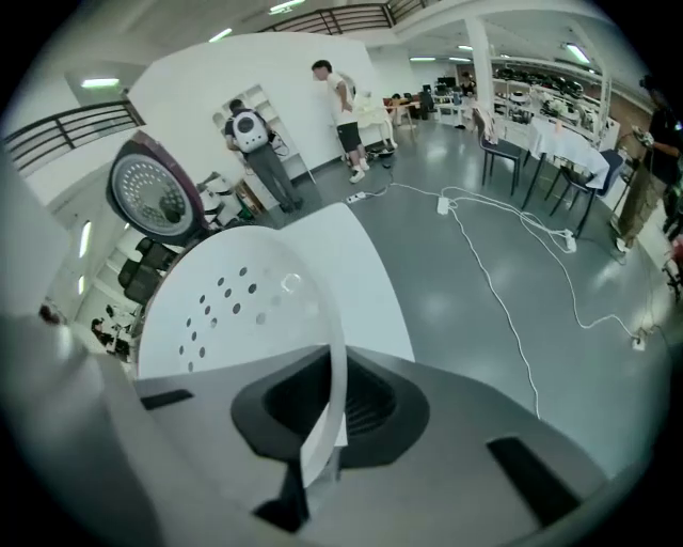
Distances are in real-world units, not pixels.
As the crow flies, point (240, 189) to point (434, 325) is 3.140 m.
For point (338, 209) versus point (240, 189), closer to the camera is point (338, 209).
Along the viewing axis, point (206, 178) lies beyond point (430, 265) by 1.206 m.
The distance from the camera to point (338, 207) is 0.500 m.
